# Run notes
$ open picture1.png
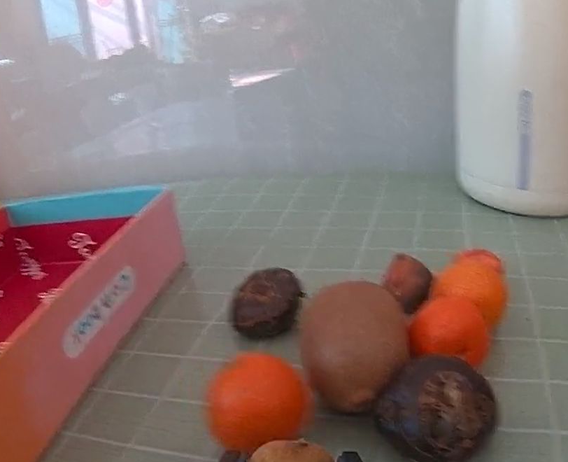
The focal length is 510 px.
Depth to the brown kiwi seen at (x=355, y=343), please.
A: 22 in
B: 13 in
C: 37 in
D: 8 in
D
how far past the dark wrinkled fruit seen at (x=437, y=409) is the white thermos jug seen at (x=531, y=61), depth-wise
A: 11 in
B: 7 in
B
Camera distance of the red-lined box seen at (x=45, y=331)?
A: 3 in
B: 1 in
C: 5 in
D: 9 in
D
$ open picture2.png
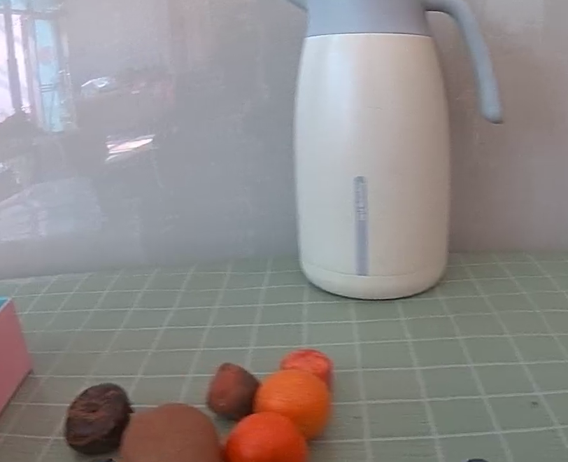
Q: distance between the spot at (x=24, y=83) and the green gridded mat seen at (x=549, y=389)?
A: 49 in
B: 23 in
B
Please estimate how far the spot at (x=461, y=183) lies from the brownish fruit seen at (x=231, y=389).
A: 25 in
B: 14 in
B
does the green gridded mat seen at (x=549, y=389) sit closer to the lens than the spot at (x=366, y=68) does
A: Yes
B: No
A
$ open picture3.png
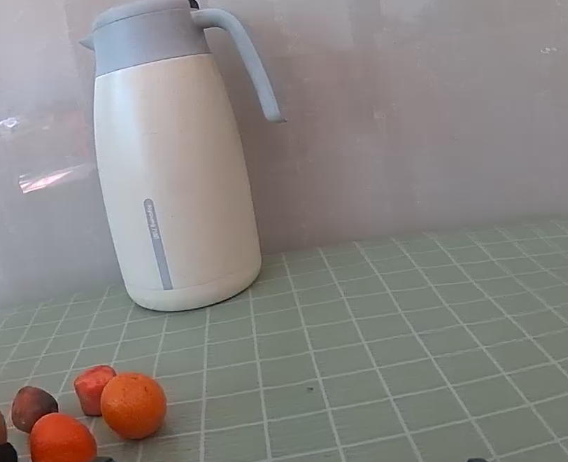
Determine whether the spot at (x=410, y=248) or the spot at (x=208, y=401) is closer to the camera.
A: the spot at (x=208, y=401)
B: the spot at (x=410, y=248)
A
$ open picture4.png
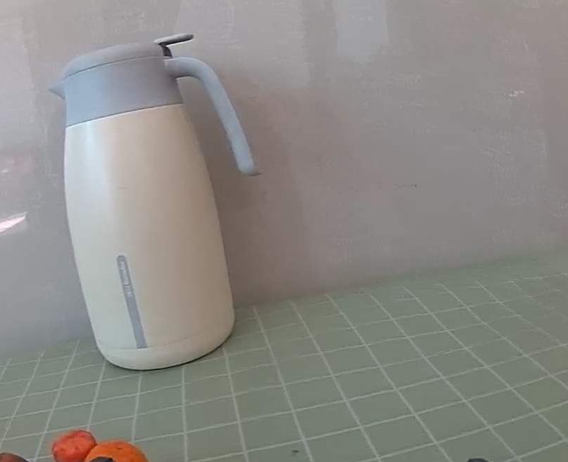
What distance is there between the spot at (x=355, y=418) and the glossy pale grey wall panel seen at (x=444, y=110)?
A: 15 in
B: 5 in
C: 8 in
A
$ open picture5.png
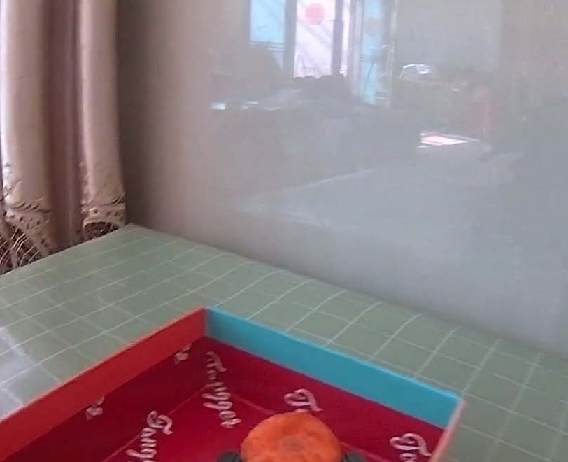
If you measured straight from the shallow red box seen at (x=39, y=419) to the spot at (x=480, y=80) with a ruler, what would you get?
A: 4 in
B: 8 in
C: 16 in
C
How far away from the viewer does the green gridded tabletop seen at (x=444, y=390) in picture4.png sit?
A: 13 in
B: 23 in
A
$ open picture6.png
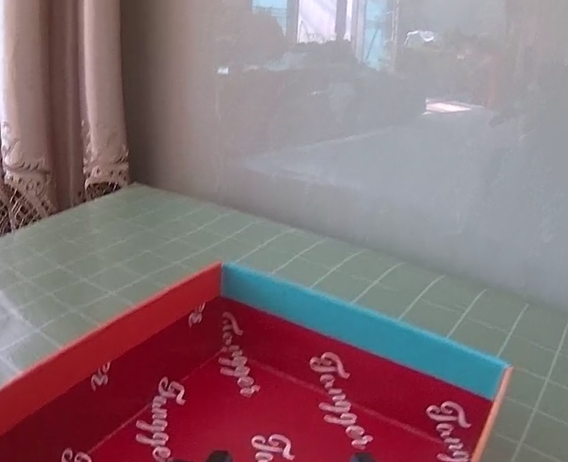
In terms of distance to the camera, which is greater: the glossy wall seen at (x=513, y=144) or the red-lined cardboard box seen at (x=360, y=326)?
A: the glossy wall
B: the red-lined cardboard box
A
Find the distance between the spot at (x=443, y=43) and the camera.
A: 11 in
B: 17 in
B
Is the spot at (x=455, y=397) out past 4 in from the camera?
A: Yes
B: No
A
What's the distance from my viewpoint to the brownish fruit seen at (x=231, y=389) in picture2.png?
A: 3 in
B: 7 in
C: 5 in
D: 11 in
D
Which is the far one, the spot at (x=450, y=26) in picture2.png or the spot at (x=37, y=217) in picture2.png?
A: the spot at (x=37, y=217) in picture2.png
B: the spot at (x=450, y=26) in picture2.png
A
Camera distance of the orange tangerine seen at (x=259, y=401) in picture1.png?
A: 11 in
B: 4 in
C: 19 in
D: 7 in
D
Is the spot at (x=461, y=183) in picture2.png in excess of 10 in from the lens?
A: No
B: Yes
B
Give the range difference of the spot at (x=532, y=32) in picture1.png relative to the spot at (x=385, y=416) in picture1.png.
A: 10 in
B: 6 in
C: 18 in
B
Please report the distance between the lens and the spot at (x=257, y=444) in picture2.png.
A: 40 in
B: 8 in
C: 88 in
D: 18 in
B
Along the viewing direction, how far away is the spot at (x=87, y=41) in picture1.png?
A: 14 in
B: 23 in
B
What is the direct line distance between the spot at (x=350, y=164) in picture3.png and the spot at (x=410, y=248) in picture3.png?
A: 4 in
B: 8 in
A
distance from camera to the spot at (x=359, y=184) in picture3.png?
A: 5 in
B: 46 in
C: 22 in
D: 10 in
C
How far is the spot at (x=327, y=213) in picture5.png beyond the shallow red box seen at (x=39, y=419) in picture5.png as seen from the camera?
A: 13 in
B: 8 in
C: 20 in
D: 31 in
A
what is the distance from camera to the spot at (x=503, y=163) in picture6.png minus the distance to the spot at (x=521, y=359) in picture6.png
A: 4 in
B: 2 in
A
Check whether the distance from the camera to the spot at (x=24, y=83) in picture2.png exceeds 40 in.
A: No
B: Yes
A
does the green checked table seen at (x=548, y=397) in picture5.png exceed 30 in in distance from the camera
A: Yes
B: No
B
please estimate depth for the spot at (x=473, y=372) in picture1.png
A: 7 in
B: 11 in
A
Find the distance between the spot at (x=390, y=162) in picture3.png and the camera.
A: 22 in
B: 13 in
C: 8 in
A
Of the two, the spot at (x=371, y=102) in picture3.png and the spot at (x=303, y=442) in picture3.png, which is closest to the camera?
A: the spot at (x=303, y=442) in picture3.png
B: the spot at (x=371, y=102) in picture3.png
A
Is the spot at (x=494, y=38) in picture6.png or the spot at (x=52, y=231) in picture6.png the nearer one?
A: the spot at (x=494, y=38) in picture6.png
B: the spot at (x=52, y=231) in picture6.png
A
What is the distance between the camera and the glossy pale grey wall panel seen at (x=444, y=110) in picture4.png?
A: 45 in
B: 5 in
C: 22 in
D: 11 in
C
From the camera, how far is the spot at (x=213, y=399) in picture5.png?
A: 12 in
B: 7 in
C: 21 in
A
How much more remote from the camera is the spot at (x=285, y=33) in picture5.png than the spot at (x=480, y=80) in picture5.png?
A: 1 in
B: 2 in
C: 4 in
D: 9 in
C
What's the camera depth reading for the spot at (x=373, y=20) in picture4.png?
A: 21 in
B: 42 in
A
